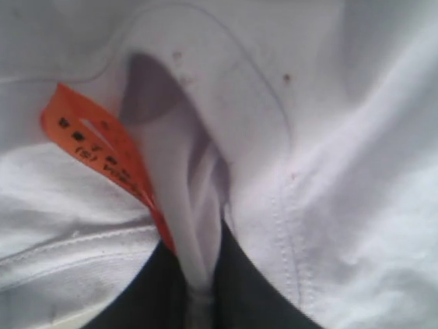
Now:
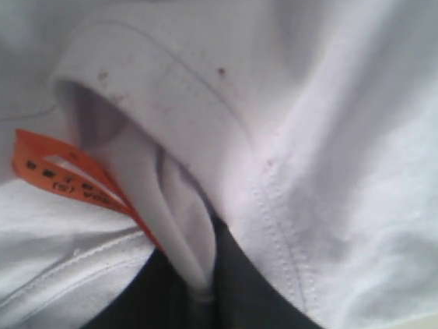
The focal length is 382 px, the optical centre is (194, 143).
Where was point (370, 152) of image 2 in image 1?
[387, 188]
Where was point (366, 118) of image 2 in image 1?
[391, 155]
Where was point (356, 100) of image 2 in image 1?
[387, 136]
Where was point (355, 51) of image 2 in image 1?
[398, 89]
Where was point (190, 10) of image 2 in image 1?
[255, 13]
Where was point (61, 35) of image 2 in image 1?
[121, 7]
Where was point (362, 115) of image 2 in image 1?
[388, 151]
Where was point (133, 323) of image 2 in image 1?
on the gripper
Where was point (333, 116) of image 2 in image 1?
[361, 146]
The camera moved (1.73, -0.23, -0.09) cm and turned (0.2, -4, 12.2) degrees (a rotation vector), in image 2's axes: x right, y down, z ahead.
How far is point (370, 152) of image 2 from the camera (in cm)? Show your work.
Match in image 1: (387, 188)
Lens distortion: small
With the camera's turn undone = (387, 188) rotated by (-0.2, 4, -12.2) degrees = (427, 145)
Disparity in x = 427 - 370 = 57 px
Pixels from centre = 427 - 194 = 233 px
Depth = (focal length × move right - pixels from centre × move ahead) / disparity = (382 × 1.73 - 233 × (-0.09)) / 57 = (660.86 - (-20.97)) / 57 = 681.83 / 57 = 12.0 cm
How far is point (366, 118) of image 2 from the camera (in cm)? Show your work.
Match in image 1: (391, 155)
Lens distortion: small
With the camera's turn undone = (391, 155) rotated by (-0.2, 4, -12.2) degrees = (424, 110)
Disparity in x = 424 - 366 = 58 px
Pixels from centre = 424 - 194 = 230 px
Depth = (focal length × move right - pixels from centre × move ahead) / disparity = (382 × 1.73 - 230 × (-0.09)) / 58 = (660.86 - (-20.7)) / 58 = 681.56 / 58 = 11.8 cm
